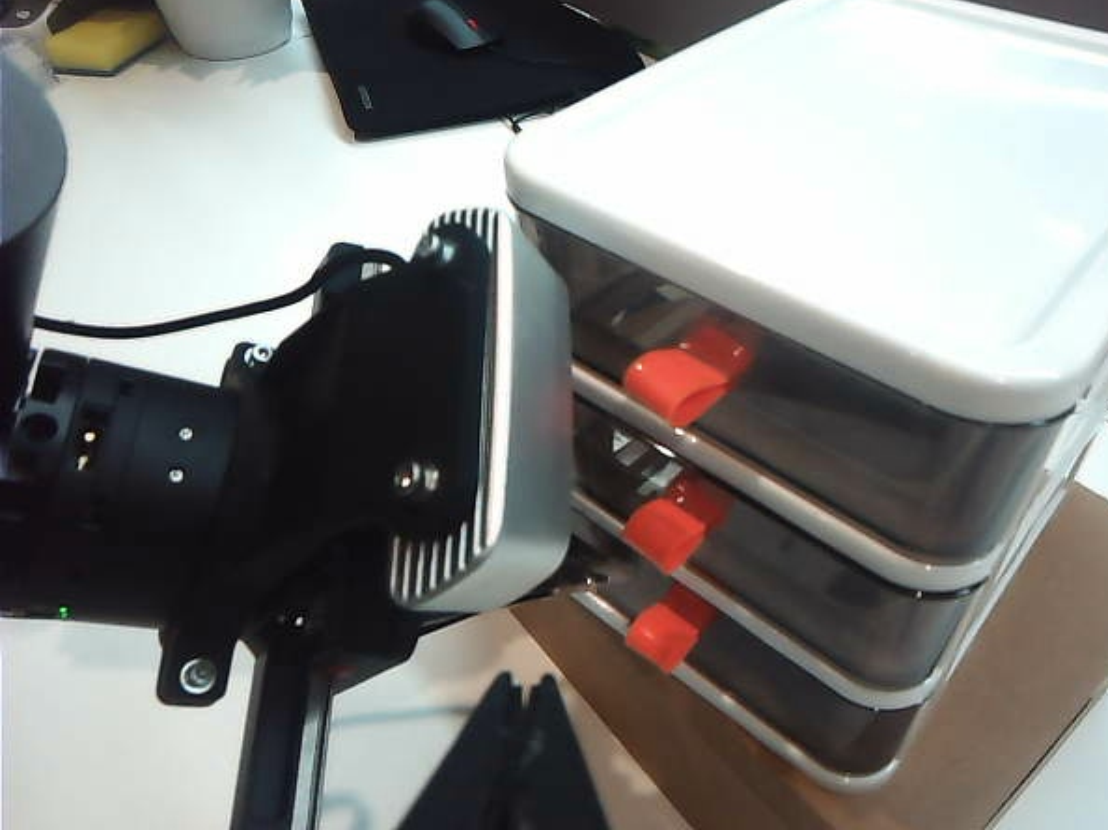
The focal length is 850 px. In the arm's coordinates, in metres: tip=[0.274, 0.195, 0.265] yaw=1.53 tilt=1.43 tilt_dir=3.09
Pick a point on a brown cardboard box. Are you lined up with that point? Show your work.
Brown cardboard box: pixel (1101, 577)
Spot straight below the gripper: (528, 709)
Gap right in the image ≈ 0.182 m
Gap up in the image ≈ 0.136 m
Image right, in the arm's axes = (cos(yaw), sin(yaw)) = (cos(1.53), sin(1.53)) = (0.041, 0.999)
Image up, in the arm's axes = (-sin(yaw), cos(yaw)) = (-0.999, 0.041)
Move = gap right × image right + gap up × image up = 0.182 × (0.041, 0.999) + 0.136 × (-0.999, 0.041) = (-0.128, 0.187) m
Goal = tip + move = (0.274, 0.195) + (-0.128, 0.187) = (0.146, 0.382) m
Length of the move = √((-0.128)² + 0.187²) = 0.227 m
Lined up (within 0.02 m)? 0.227 ≥ 0.02, so no
